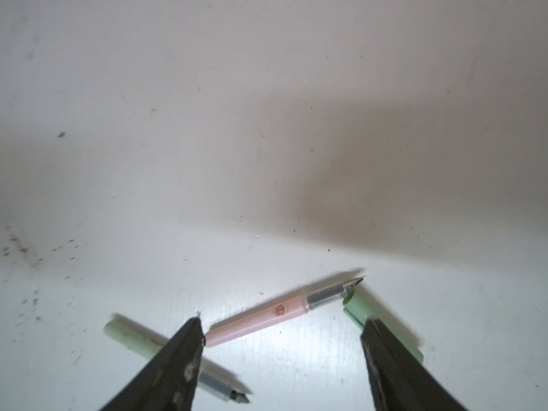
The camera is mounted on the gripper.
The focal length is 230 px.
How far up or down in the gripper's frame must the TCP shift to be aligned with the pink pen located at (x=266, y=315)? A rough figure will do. Down 6 centimetres
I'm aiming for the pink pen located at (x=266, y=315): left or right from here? Left
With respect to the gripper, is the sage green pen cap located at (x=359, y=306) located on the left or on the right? Right
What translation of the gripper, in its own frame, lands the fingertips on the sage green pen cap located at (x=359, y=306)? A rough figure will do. Right 5 centimetres, down 4 centimetres, forward 4 centimetres
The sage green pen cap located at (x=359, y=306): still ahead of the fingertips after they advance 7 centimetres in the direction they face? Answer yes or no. No
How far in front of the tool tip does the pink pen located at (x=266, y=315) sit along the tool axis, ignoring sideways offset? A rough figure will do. 5 centimetres
